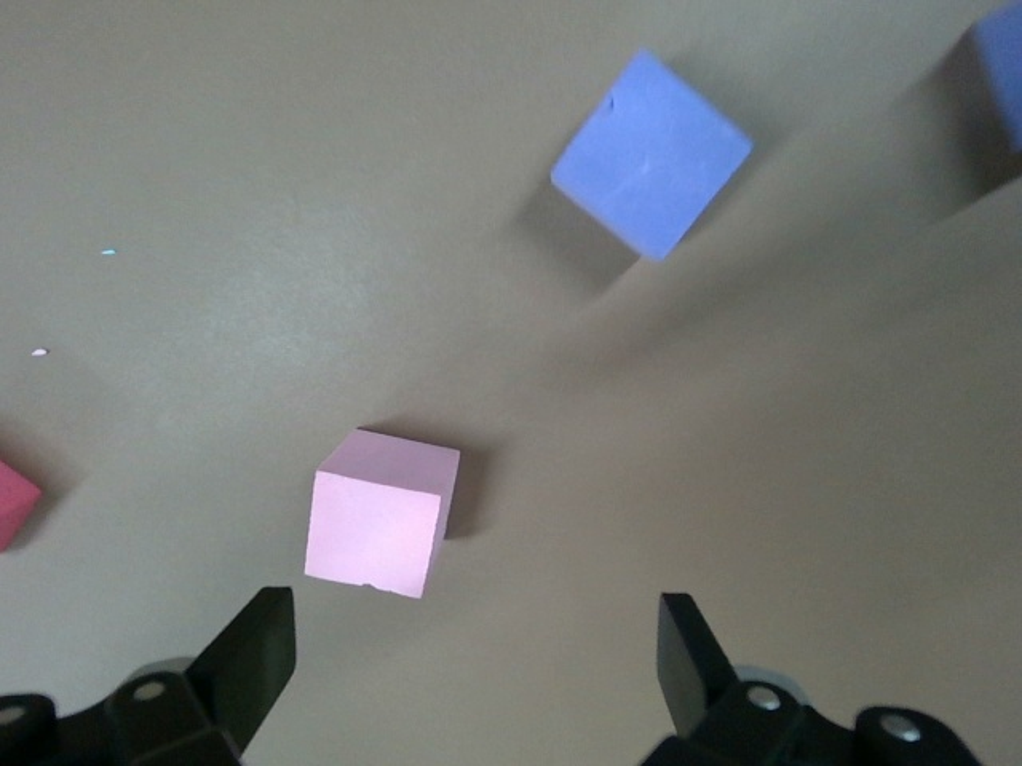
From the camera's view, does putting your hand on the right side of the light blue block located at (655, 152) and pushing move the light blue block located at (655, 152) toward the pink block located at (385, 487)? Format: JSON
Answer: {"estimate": "yes"}
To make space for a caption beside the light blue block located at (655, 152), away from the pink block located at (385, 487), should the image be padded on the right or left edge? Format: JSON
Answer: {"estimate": "right"}
